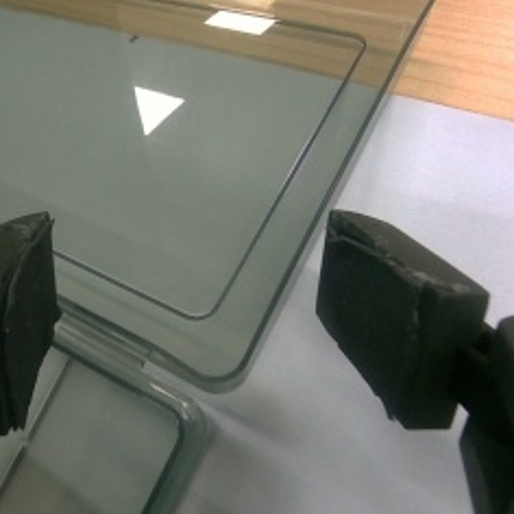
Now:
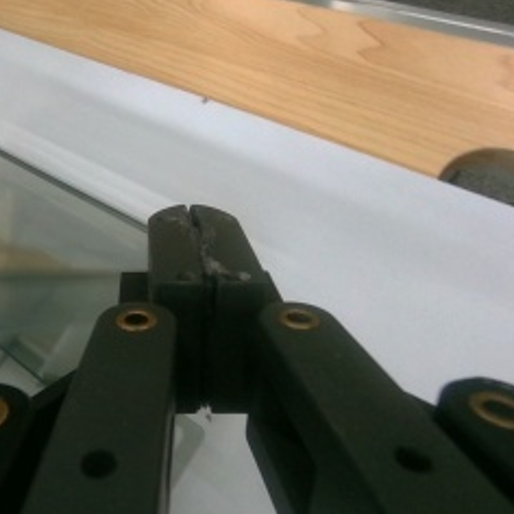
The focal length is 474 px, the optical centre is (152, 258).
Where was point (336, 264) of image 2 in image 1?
hidden
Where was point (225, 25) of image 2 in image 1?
out of view
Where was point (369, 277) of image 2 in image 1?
hidden
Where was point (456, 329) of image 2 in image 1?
out of view
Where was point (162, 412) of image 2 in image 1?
on the gripper
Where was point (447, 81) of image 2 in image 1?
out of view
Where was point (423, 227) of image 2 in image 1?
out of view
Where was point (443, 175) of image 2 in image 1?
out of view
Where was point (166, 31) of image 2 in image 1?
out of view
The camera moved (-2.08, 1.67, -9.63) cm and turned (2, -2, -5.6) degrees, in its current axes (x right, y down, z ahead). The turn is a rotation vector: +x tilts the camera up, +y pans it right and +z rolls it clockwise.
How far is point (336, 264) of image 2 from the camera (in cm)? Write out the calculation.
Match in image 1: hidden, so can't triangulate
Depth ≈ 21.5 cm
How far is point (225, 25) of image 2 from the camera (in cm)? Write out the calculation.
Match in image 1: out of view, so can't triangulate
Depth ≈ 31.6 cm
